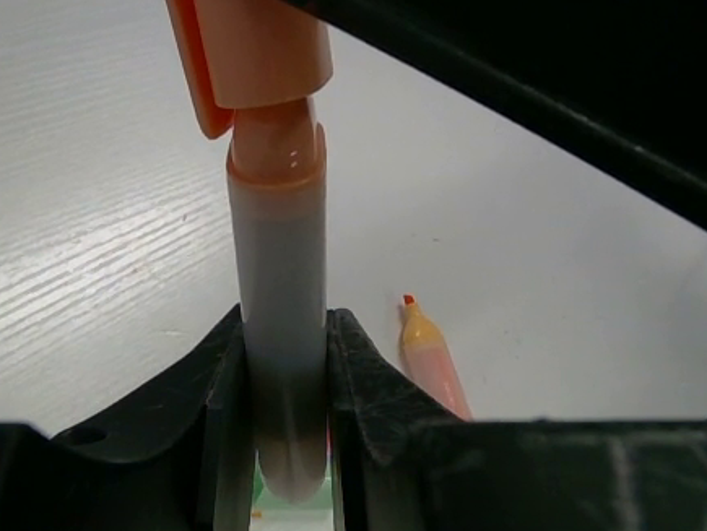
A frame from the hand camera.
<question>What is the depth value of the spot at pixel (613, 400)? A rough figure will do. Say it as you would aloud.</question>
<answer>three hundred ninety-one millimetres</answer>
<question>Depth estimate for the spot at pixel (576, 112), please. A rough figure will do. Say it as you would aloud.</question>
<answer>sixty-two millimetres</answer>
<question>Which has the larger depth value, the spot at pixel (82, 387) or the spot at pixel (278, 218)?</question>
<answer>the spot at pixel (82, 387)</answer>
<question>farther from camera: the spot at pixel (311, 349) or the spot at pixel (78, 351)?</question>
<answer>the spot at pixel (78, 351)</answer>
